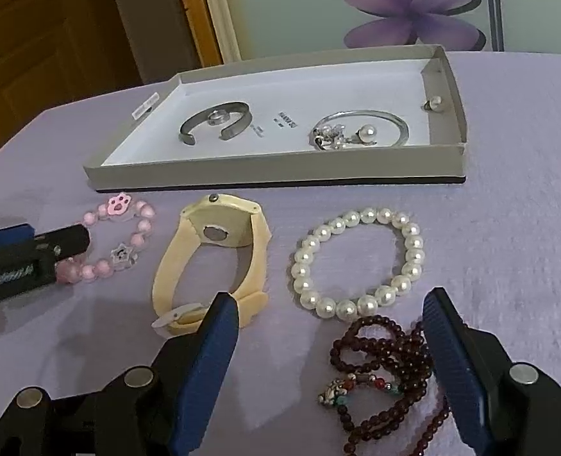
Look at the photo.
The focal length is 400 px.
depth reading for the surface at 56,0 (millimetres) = 1249
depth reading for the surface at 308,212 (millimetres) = 237
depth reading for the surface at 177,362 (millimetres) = 88
